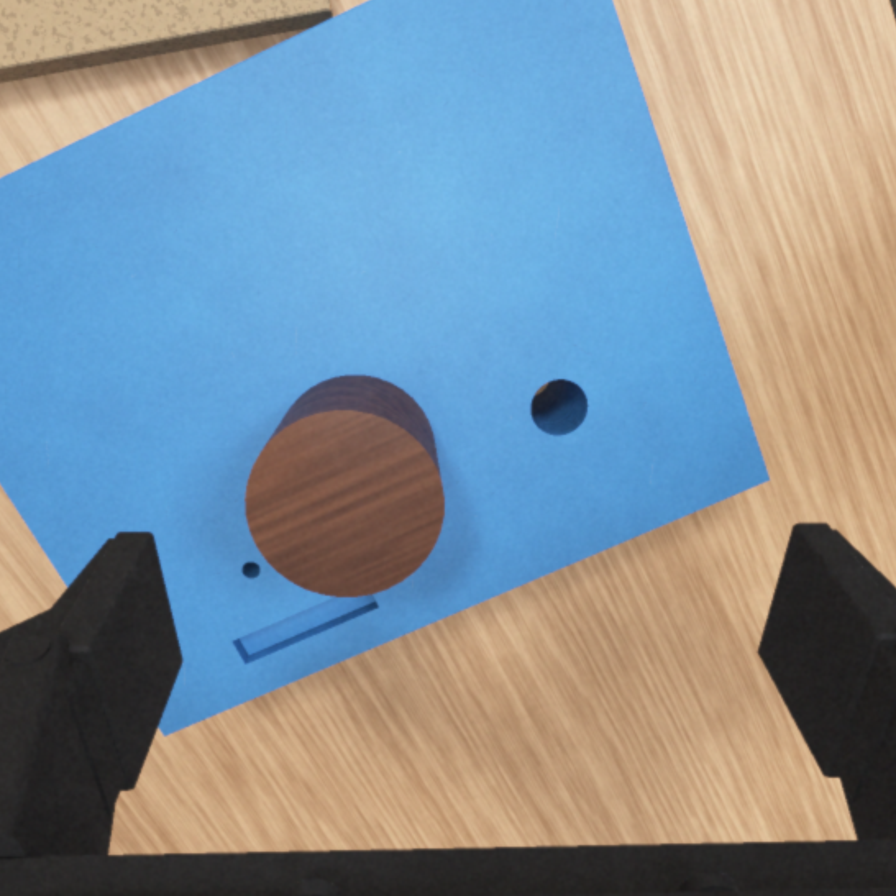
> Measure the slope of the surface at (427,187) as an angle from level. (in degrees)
0°
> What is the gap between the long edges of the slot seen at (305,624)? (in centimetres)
0.9 cm
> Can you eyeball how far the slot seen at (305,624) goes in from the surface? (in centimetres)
0.5 cm
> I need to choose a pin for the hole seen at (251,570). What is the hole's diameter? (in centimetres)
0.5 cm
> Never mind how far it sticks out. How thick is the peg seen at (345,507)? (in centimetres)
4.5 cm
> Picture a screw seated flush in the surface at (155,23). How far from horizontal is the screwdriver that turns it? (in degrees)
90°
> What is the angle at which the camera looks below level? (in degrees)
74°
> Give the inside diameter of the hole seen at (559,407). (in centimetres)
1.6 cm
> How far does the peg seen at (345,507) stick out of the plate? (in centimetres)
4.4 cm
